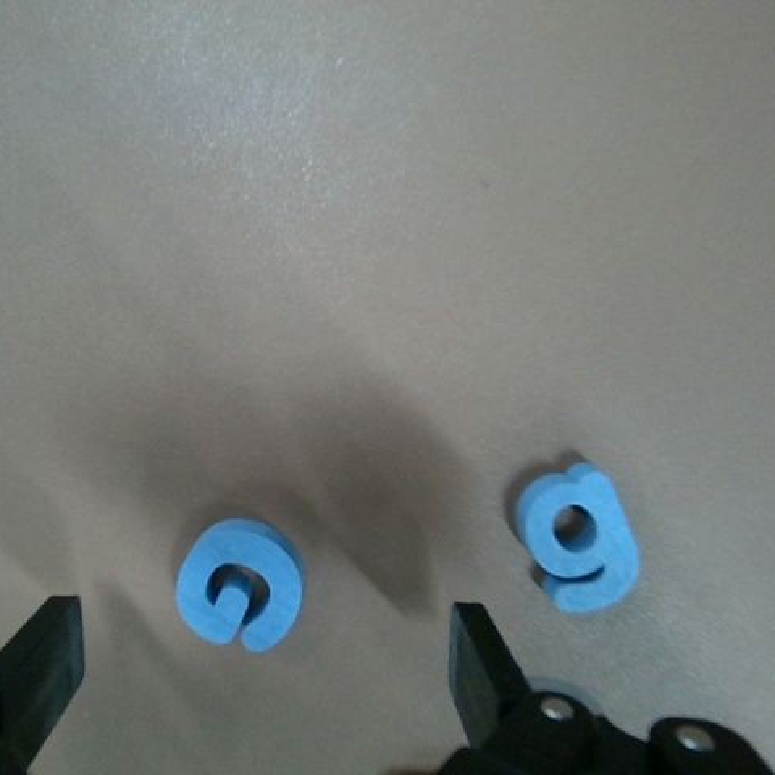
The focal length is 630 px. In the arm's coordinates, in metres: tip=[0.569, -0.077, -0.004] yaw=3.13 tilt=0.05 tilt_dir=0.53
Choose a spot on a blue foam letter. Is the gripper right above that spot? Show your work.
Blue foam letter: pixel (231, 544)
Spot straight below the gripper: (267, 630)
Error right in the image ~ -0.007 m
Error up in the image ~ 0.026 m
Image right, in the arm's axes = (cos(yaw), sin(yaw)) = (cos(3.13), sin(3.13)) = (-1.000, 0.012)
Image up, in the arm's axes = (-sin(yaw), cos(yaw)) = (-0.012, -1.000)
Move = error right * image right + error up * image up = -0.007 * (-1.000, 0.012) + 0.026 * (-0.012, -1.000) = (0.007, -0.026) m
Target = tip + move = (0.569, -0.077) + (0.007, -0.026) = (0.576, -0.103) m
Distance to move = sqrt(0.007**2 + (-0.026)**2) = 0.027 m
Lined up (within 0.02 m)? 0.027 >= 0.02, so no
